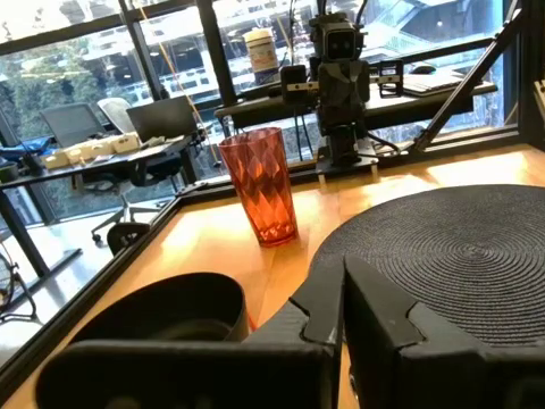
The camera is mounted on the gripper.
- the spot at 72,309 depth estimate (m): 0.5
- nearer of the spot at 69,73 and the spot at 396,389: spot at 396,389
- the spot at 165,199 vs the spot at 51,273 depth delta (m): 0.6
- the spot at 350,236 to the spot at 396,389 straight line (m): 0.5
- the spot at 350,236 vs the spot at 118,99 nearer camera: spot at 350,236
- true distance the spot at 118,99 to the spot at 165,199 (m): 1.0
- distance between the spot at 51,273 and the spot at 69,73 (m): 1.8
